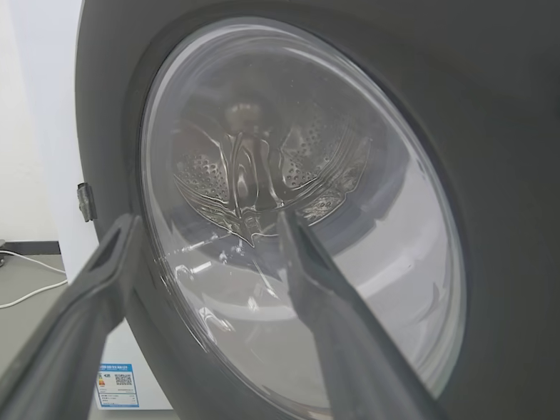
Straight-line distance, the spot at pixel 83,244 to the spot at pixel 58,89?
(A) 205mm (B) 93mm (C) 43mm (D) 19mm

A

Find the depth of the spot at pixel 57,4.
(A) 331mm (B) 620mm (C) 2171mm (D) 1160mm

A

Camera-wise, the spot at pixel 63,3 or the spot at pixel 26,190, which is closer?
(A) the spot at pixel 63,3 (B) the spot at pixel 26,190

A

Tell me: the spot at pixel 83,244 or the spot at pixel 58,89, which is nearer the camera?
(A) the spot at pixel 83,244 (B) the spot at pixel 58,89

B

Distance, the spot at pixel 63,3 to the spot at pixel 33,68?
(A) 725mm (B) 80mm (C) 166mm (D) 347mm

B

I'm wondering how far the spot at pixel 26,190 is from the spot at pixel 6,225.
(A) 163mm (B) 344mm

A

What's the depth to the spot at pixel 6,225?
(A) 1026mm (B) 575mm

A

